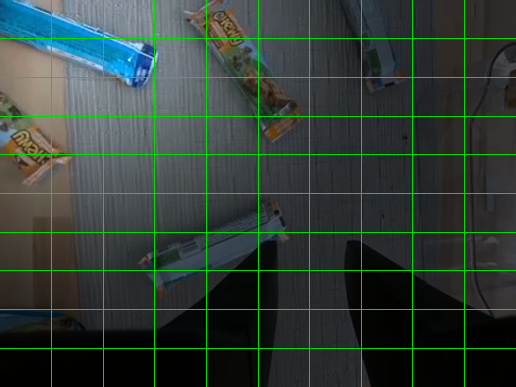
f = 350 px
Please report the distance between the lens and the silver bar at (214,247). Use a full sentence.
The camera depth at the silver bar at (214,247) is 315 mm.
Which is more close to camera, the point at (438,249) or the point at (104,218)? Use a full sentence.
Weighing the point at (438,249) against the point at (104,218) for camera distance, the nearer is the point at (104,218).
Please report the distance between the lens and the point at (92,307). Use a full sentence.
The distance from the camera to the point at (92,307) comes out to 319 mm.
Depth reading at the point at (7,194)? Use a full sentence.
The z-distance from the camera to the point at (7,194) is 305 mm.
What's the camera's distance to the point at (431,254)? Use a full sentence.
The camera is separated from the point at (431,254) by 371 mm.
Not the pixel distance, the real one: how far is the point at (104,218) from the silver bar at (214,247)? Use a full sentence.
distance from the point at (104,218) to the silver bar at (214,247) is roughly 101 mm
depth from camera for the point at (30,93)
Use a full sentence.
The camera depth at the point at (30,93) is 304 mm.
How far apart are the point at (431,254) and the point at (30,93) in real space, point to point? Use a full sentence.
The point at (431,254) and the point at (30,93) are 416 mm apart.
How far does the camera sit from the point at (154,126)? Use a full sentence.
The range from the camera to the point at (154,126) is 320 mm.
